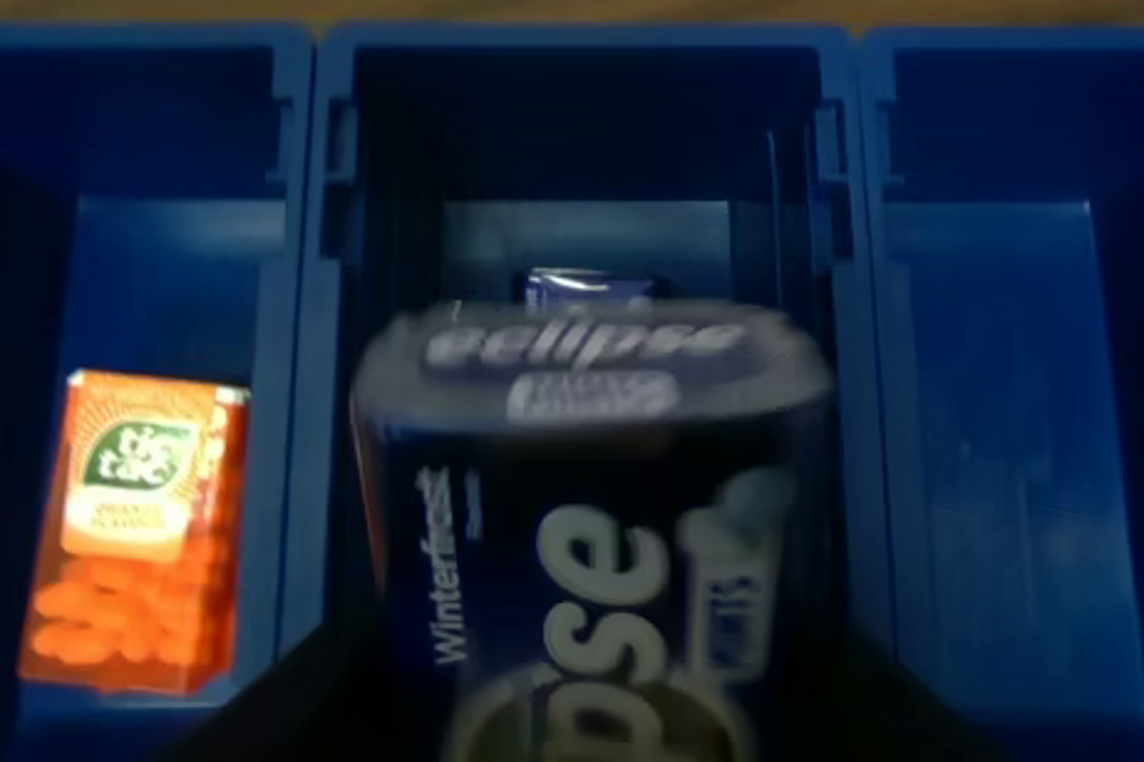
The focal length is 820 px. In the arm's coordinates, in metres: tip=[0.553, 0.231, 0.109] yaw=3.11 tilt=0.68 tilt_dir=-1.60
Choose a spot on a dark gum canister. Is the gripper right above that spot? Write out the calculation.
Dark gum canister: at (591, 517)
Where the gripper would land: (600, 572)
Error right in the image ≈ -0.001 m
Error up in the image ≈ 0.008 m
Image right, in the arm's axes = (cos(yaw), sin(yaw)) = (cos(3.11), sin(3.11)) = (-1.000, 0.032)
Image up, in the arm's axes = (-sin(yaw), cos(yaw)) = (-0.032, -1.000)
Move = error right × image right + error up × image up = -0.001 × (-1.000, 0.032) + 0.008 × (-0.032, -1.000) = (0.001, -0.008) m
Goal = tip + move = (0.553, 0.231) + (0.001, -0.008) = (0.554, 0.223) m
Distance to move = √(0.001² + (-0.008)²) = 0.008 m
Lined up (within 0.02 m)? 0.008 < 0.02, so yes
